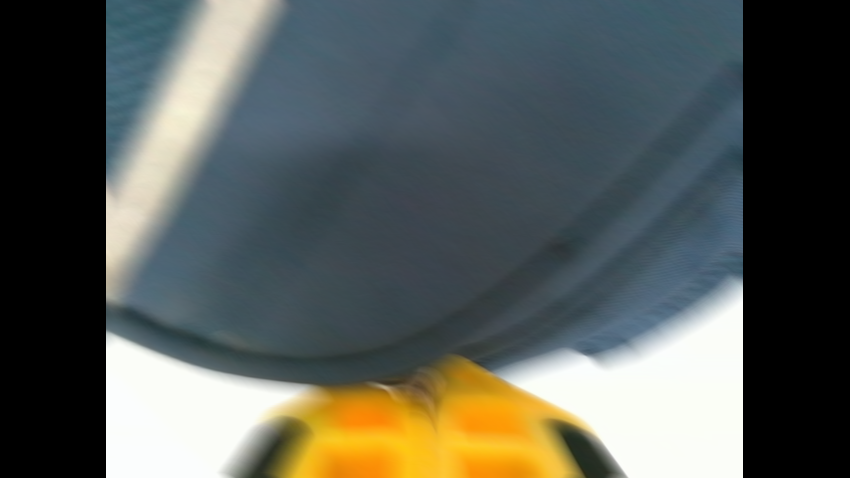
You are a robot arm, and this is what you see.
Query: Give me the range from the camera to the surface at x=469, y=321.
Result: 6.6 centimetres
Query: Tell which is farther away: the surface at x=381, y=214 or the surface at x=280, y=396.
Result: The surface at x=280, y=396
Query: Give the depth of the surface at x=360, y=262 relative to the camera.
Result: 6.1 centimetres
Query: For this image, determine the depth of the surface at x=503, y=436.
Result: 6.1 centimetres
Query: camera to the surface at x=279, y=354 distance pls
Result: 6.5 centimetres
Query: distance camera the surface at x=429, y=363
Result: 6.7 centimetres
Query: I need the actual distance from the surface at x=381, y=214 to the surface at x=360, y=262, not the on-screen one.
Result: 0.9 centimetres
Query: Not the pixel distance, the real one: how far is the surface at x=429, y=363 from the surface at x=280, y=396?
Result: 14.6 centimetres
